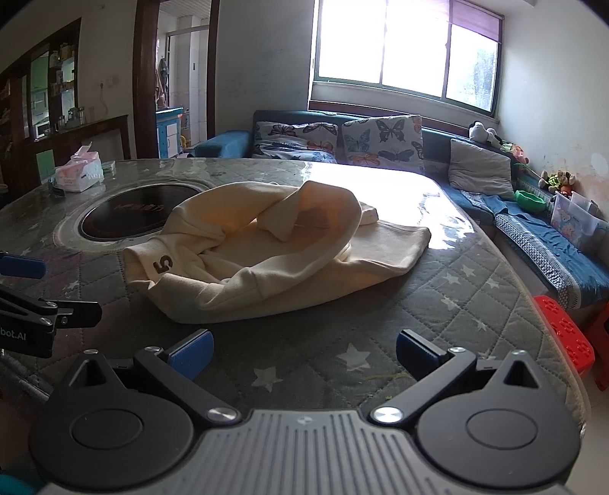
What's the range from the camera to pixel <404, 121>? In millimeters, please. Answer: 1788 mm
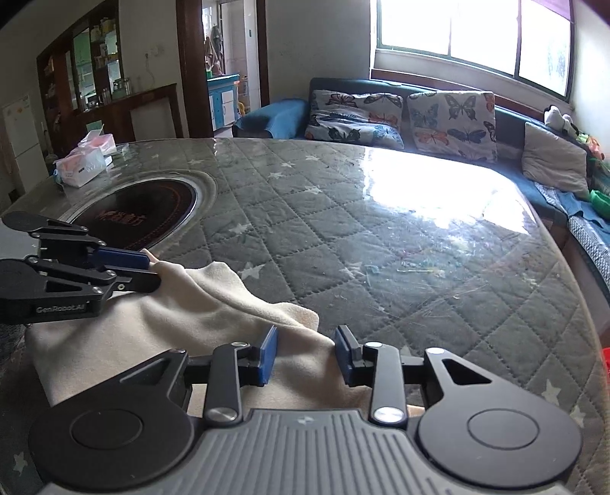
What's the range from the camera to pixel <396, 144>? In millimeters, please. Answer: 1472 mm
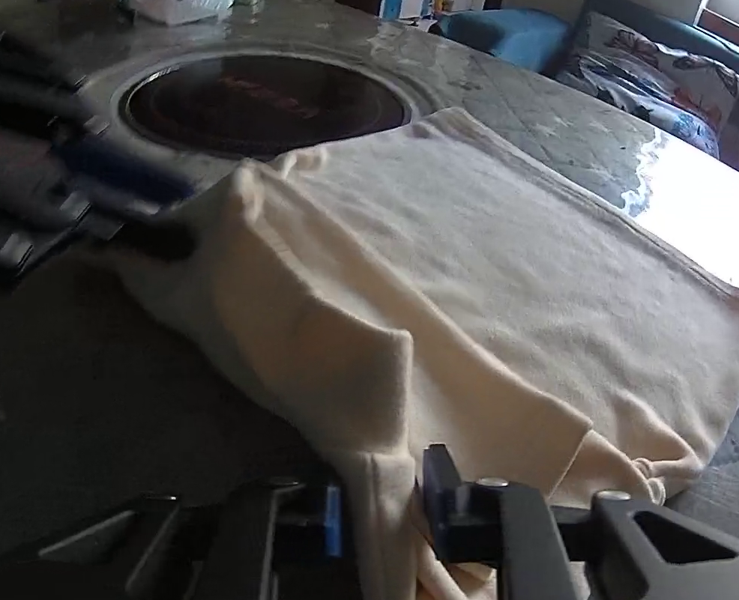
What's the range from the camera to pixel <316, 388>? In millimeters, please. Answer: 139 mm
